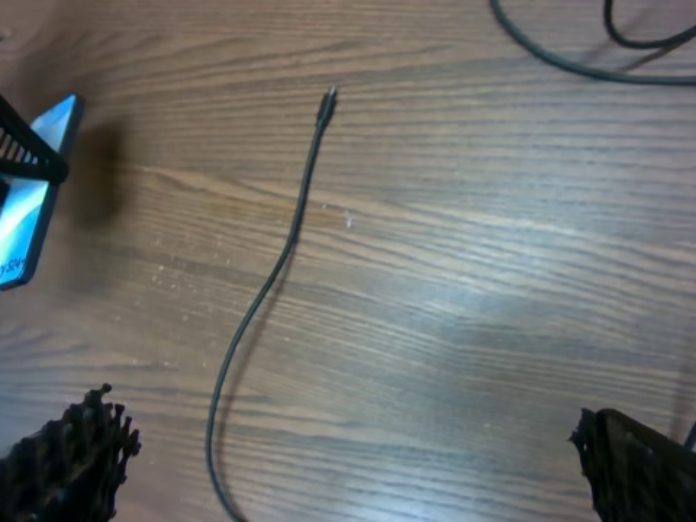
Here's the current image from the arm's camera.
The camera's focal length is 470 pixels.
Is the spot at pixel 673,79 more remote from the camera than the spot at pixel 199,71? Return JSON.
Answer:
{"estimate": false}
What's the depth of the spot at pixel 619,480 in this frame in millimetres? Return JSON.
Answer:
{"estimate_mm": 82}
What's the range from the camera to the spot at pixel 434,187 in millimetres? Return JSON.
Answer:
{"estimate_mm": 338}
